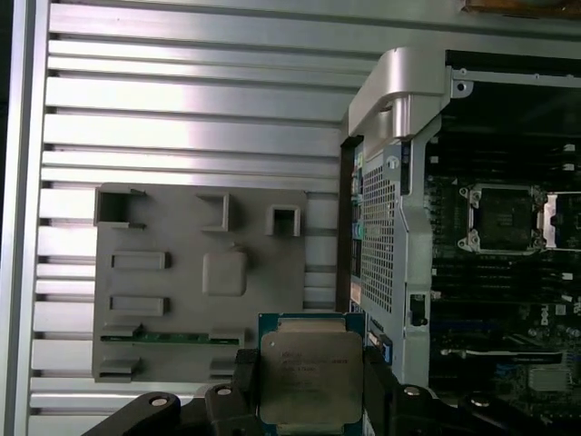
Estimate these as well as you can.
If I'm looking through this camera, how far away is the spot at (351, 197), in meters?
approx. 0.372m

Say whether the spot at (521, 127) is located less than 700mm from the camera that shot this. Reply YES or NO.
YES

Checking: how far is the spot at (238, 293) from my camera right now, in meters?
approx. 0.245m

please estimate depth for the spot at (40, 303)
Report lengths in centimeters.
approx. 37.7cm

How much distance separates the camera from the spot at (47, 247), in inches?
approx. 14.9in

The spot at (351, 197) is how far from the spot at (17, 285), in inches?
approx. 14.3in

